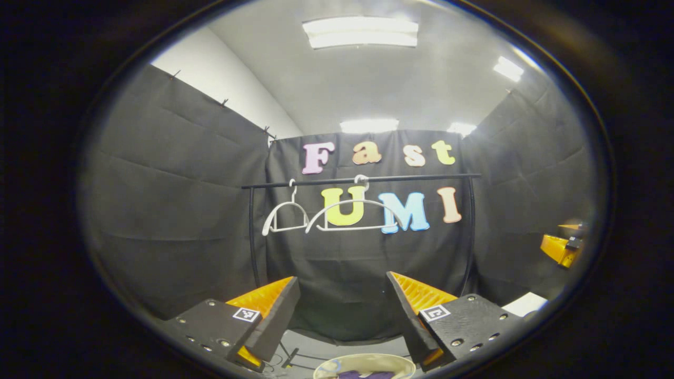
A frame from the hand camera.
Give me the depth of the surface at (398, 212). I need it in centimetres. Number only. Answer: 111.9
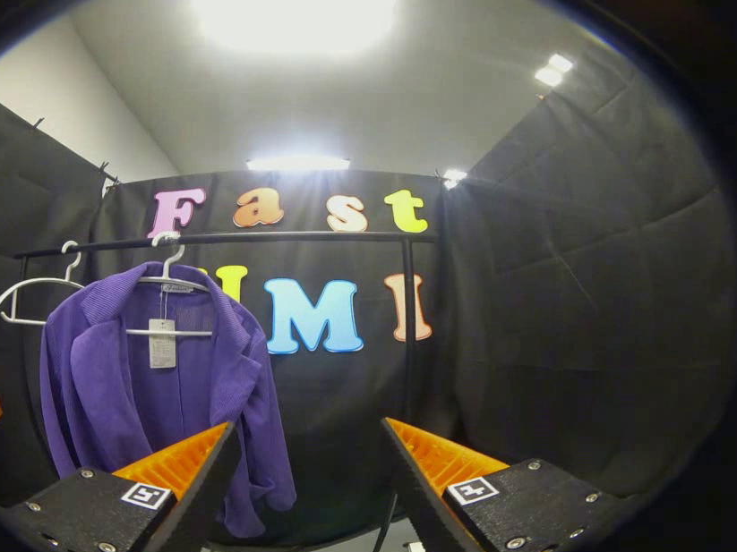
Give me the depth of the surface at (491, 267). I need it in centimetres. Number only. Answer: 97.8
